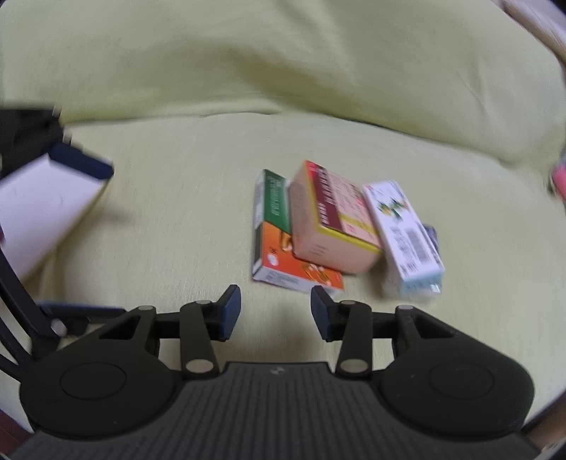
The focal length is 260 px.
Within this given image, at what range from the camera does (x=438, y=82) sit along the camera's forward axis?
0.42 m

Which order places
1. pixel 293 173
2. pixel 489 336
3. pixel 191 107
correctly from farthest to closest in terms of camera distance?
pixel 191 107 > pixel 293 173 > pixel 489 336

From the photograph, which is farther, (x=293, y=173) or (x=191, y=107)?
(x=191, y=107)

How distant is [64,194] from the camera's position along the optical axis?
9.87 inches

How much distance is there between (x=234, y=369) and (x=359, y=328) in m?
0.04

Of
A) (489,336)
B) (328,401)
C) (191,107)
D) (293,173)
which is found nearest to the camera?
(328,401)

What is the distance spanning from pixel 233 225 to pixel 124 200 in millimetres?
130

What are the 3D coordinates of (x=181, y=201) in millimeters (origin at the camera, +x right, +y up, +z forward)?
(-106, 24, 273)

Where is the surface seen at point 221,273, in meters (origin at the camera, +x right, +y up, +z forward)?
(-0.048, -0.043, 0.217)

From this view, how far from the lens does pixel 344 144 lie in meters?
0.44

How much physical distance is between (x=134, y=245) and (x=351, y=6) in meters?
0.52

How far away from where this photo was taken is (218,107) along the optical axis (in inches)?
18.43

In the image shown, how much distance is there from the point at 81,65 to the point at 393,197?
0.59 m

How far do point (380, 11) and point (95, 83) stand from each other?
0.57 m

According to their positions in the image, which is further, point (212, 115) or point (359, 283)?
point (212, 115)

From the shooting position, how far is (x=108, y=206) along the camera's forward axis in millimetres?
248

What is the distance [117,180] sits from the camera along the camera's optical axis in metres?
0.28

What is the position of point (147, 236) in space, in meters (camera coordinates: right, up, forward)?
(-0.125, -0.012, 0.228)

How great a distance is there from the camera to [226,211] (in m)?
0.27

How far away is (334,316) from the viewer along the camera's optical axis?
0.10m

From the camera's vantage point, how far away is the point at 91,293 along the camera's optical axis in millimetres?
175

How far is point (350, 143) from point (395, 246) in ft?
0.98

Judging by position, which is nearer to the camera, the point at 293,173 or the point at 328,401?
the point at 328,401
